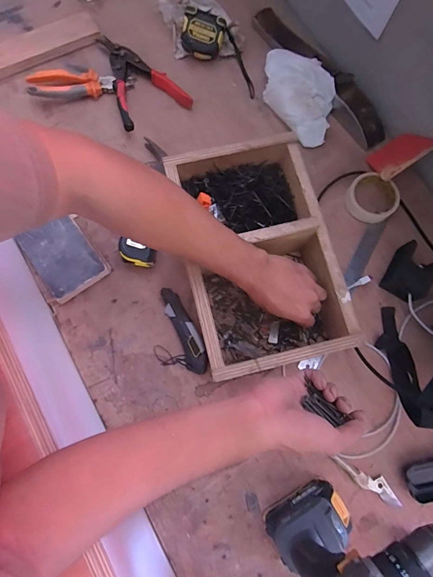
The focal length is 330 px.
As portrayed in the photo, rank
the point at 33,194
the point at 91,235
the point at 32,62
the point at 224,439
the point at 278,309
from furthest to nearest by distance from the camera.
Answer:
the point at 32,62
the point at 91,235
the point at 278,309
the point at 224,439
the point at 33,194

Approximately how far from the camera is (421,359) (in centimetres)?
54.6

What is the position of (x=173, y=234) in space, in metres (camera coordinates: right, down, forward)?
(-0.046, -0.057, 0.351)

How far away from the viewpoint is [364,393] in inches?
21.13

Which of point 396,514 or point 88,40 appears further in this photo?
point 88,40

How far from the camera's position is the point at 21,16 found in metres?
0.692

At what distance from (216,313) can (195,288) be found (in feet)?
0.307

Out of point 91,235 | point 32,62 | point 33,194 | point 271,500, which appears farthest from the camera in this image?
point 32,62

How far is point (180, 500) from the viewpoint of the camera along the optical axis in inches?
19.86

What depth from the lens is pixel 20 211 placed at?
236mm

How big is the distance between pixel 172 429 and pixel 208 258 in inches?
7.35

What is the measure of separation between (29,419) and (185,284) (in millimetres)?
293

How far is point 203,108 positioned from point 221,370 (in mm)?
528

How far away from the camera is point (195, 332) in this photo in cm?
54.0

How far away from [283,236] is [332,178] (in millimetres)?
245

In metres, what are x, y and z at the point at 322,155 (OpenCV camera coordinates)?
(0.204, -0.257, 0.640)

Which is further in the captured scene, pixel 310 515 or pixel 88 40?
pixel 88 40

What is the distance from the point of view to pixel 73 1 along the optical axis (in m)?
0.693

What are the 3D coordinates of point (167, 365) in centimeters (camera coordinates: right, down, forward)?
(-8.2, 12.7, 54.8)

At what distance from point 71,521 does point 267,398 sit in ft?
0.644

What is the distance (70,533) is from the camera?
276 mm

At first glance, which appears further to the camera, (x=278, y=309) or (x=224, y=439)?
(x=278, y=309)

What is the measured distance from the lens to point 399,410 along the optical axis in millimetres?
537
